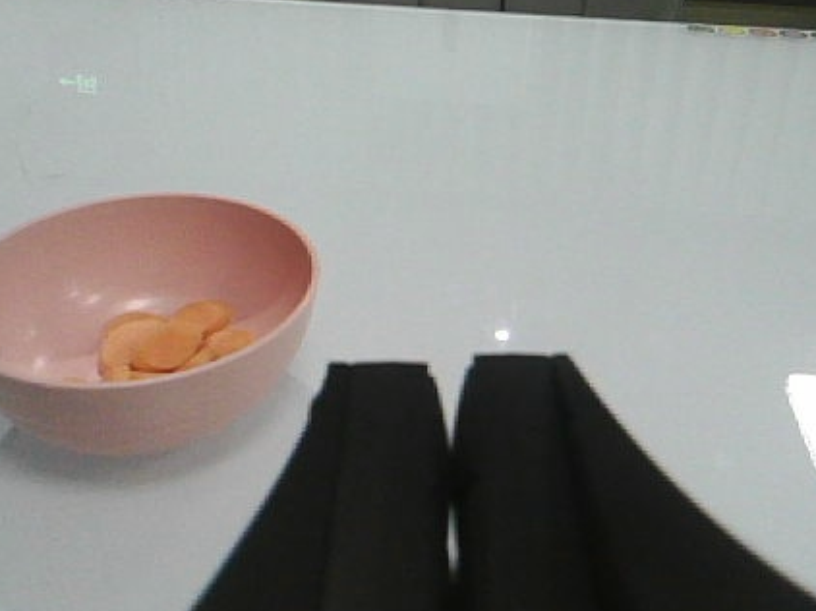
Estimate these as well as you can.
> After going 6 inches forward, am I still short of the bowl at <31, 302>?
yes
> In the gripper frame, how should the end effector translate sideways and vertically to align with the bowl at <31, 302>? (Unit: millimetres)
You'd move 158 millimetres left and 107 millimetres down.
